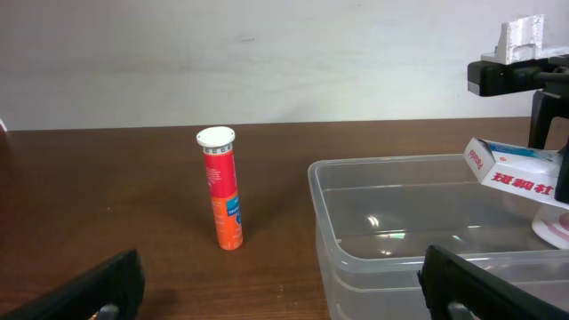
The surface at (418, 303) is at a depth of 0.21 metres.
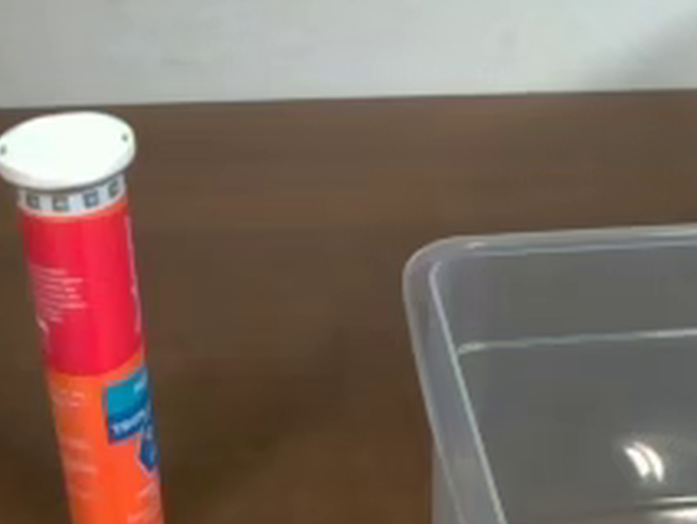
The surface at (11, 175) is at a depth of 0.26 metres.
